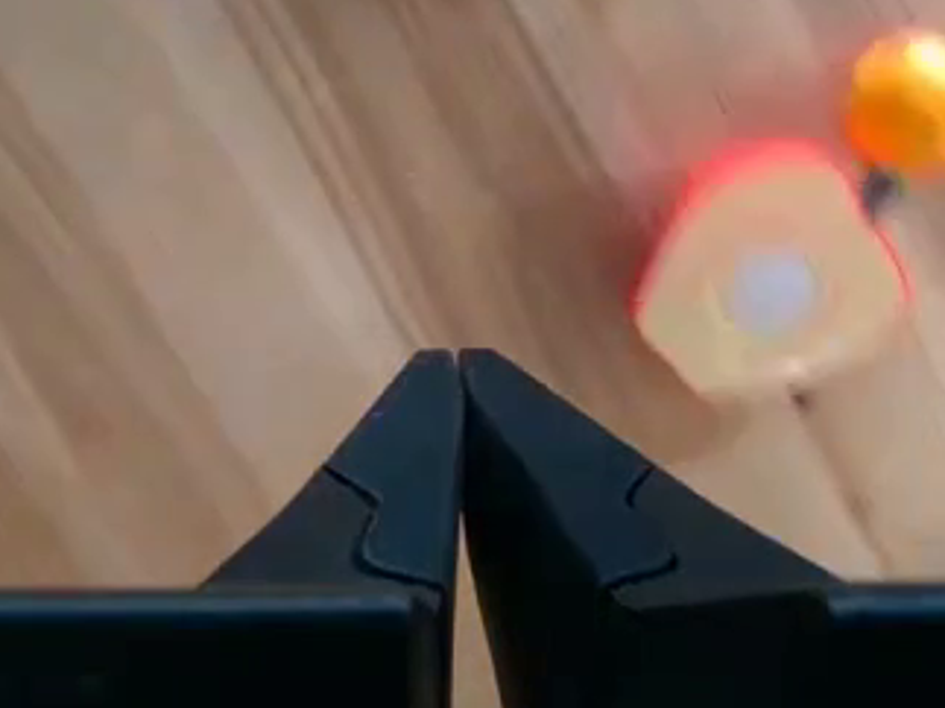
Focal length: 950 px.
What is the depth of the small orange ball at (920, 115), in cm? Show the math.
Actual size ≈ 3.3 cm
Edge pixels: (920, 30), (920, 174)
Size in the image = 174 − 30 = 144 px
Depth = focal length × actual size / size in the image = 950 × 3.3 / 144 = 21.8 cm
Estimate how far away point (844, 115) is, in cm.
23.1
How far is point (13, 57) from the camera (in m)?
0.220
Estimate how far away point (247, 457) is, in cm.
24.1
